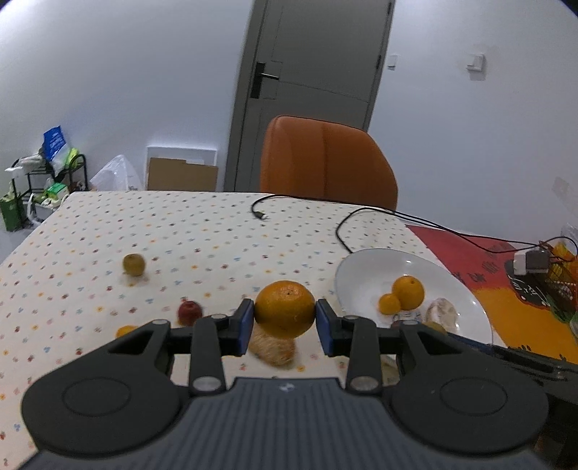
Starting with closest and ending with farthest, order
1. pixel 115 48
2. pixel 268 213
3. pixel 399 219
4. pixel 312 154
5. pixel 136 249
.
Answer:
pixel 136 249
pixel 268 213
pixel 399 219
pixel 312 154
pixel 115 48

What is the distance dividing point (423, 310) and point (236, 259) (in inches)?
9.86

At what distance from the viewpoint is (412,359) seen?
0.231 ft

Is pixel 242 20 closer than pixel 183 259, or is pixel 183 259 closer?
pixel 183 259

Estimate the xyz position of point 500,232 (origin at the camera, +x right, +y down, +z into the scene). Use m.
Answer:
(0.770, -0.032, 0.738)

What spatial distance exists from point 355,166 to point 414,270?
48.2 centimetres

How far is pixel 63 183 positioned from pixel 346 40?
2.075m

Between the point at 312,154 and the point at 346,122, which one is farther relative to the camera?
the point at 346,122

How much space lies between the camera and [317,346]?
241 mm

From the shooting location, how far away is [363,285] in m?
0.317

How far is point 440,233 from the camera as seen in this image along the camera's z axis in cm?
56.3

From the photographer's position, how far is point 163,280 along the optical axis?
0.279 metres

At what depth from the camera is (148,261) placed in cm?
30.1

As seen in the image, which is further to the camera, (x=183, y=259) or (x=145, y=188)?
(x=145, y=188)

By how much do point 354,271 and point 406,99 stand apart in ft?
4.578

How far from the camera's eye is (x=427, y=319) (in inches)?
10.96

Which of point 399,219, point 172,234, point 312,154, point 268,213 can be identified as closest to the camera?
point 172,234

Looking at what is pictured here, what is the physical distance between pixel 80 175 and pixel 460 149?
2.188 metres

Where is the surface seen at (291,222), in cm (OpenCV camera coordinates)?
(0.9, -3.2, 45.5)

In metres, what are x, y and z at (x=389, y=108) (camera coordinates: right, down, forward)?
(0.633, -0.819, 1.423)

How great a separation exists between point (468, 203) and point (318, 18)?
1.374 metres

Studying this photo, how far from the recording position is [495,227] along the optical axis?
2.506 feet

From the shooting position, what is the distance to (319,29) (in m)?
1.270
